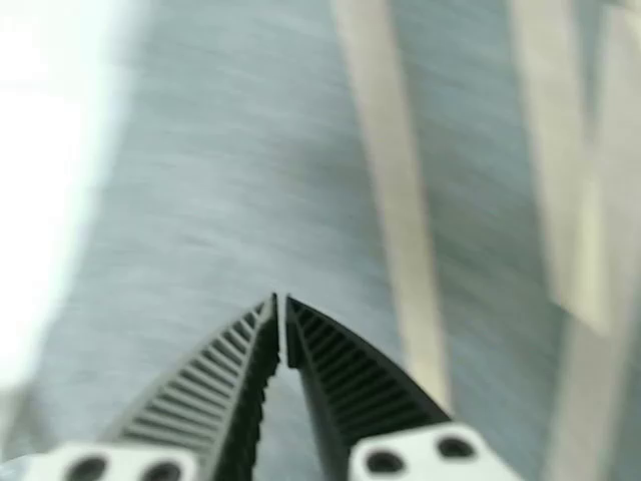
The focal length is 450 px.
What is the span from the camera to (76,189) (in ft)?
0.820

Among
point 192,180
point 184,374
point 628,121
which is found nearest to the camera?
point 184,374

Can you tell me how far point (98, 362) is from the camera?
0.868 ft

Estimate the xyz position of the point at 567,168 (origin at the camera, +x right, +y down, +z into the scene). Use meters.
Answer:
(0.079, -0.023, 0.145)

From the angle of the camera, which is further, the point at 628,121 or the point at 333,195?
the point at 333,195

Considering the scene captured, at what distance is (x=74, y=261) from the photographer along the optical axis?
272mm

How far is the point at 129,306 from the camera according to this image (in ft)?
0.827

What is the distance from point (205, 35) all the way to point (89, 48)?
56 mm

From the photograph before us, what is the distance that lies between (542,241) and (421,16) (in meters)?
0.092

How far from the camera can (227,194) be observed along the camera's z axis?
0.217m

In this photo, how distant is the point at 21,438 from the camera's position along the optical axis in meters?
0.302

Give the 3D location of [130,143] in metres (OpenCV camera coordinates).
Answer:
(-0.105, -0.054, 0.252)

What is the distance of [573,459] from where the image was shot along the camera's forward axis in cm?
14.1

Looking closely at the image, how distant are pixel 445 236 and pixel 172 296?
0.144 meters

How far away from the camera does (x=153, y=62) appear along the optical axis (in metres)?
0.242

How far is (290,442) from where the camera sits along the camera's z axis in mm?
194

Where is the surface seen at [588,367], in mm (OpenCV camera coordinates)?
(84, 39, 141)

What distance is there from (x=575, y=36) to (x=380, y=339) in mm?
122

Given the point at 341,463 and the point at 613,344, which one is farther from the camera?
the point at 613,344

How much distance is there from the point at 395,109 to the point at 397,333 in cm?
8.6

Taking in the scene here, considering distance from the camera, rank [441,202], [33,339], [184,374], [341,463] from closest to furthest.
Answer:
1. [341,463]
2. [184,374]
3. [441,202]
4. [33,339]

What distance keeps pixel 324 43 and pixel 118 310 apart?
18.1 centimetres

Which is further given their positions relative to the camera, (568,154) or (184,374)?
(568,154)
